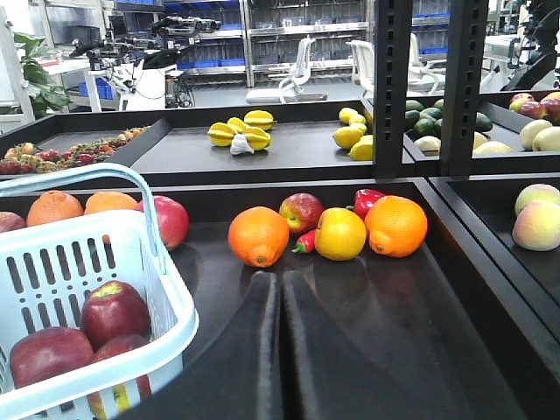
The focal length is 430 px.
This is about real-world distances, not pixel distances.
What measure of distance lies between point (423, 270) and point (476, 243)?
3.59 inches

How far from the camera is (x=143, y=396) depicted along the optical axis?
0.330m

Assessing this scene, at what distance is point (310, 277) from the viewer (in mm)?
629

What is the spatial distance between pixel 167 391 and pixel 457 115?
0.776 meters

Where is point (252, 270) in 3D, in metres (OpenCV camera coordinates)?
(-0.041, 0.109, 0.656)

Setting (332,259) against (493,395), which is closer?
(493,395)

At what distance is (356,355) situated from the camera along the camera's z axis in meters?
0.079

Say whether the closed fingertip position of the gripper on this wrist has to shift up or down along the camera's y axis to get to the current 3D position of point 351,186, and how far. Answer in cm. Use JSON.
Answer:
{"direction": "up", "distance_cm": 5.2}

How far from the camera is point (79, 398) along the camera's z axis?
0.291m

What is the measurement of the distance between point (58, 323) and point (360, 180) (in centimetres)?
52.8

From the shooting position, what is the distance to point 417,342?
49.3cm

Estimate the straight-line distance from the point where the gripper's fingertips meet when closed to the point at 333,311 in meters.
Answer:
0.453

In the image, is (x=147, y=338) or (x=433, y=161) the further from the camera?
(x=433, y=161)

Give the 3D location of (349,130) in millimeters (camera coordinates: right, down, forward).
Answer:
(187, -182, 1159)

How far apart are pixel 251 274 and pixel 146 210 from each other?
11.04 inches

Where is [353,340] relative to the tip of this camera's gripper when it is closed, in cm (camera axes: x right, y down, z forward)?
(8.5, 13.3, 38.2)

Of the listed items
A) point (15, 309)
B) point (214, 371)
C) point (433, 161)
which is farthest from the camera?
point (433, 161)

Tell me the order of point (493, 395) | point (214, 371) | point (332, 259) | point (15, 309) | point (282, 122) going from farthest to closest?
point (282, 122) > point (332, 259) > point (15, 309) > point (493, 395) > point (214, 371)

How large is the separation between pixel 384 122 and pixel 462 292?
33.7cm

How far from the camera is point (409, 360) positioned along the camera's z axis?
1.542 ft

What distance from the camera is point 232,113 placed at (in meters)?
1.507

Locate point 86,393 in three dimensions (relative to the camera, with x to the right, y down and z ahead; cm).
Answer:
(-12.2, 12.3, 27.9)

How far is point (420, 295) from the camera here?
0.574m

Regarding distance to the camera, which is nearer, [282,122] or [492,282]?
[492,282]

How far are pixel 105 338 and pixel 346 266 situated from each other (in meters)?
0.345

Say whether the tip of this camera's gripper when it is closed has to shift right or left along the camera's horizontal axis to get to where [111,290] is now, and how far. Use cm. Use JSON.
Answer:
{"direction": "left", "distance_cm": 18.5}

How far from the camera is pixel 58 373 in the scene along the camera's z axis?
407mm
